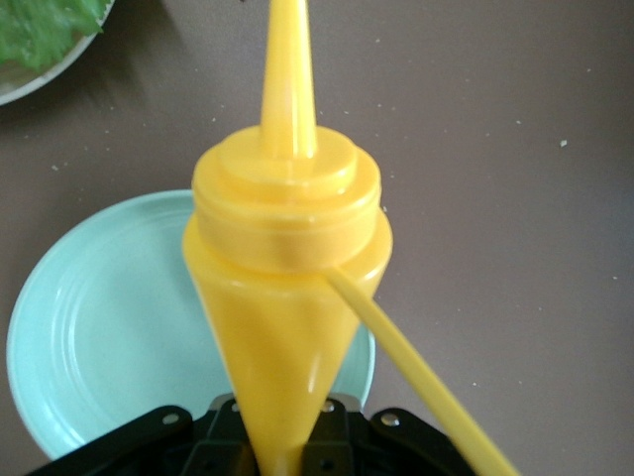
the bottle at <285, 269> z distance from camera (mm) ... 114
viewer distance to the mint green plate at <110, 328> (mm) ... 225
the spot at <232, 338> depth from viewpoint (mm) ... 118
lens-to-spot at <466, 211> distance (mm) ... 249
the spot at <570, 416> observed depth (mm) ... 300
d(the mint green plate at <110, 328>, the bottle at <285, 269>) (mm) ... 165
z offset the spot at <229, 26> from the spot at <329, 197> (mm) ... 76
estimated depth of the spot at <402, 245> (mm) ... 248
